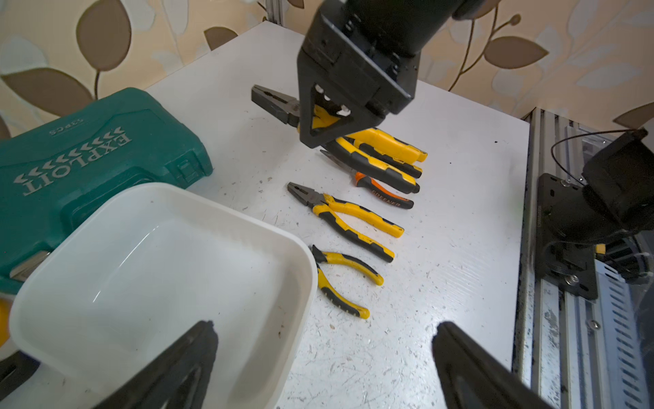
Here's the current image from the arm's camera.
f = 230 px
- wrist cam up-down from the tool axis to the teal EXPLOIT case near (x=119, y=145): up 1.5 cm
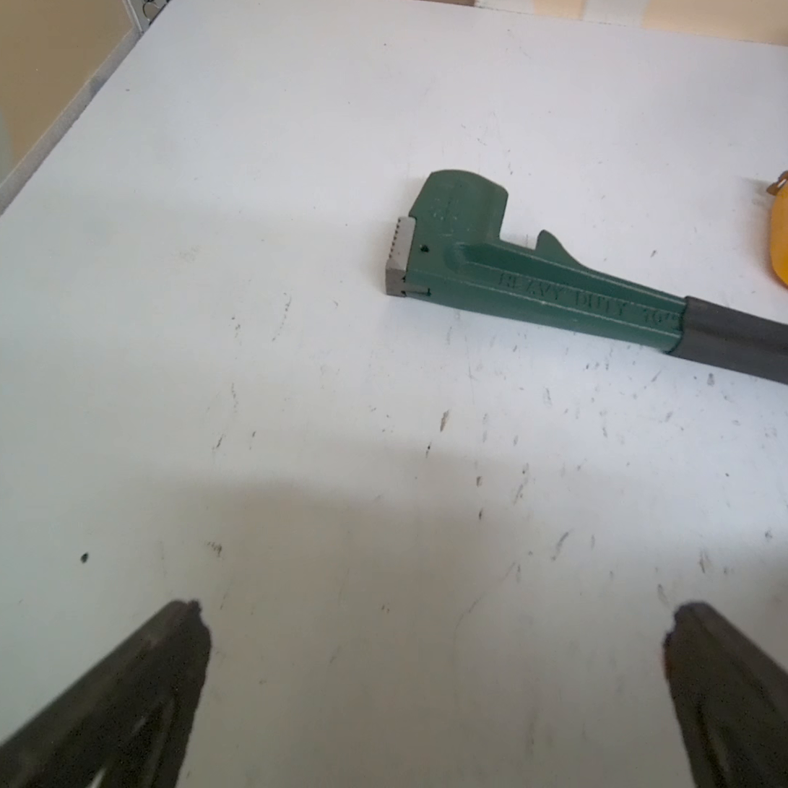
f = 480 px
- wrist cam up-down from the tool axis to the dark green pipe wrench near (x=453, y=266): up 3.0 cm
